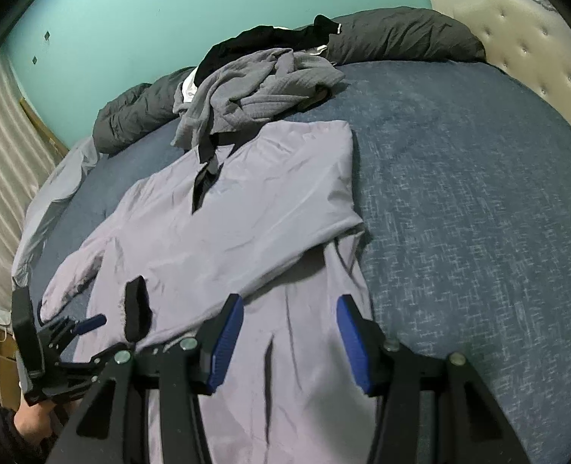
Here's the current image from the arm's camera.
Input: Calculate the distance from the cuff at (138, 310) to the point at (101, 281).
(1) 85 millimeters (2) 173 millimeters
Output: 2
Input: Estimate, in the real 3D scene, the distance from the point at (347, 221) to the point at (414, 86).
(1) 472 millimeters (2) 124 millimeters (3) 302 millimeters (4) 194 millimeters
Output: 1
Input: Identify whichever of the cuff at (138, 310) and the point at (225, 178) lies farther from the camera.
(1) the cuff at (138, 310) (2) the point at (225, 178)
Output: 2
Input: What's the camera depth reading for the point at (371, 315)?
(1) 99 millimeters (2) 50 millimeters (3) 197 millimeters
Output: 3
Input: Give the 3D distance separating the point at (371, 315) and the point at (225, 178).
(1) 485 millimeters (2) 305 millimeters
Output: 2
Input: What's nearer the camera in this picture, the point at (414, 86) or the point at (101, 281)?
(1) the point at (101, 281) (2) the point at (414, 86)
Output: 1
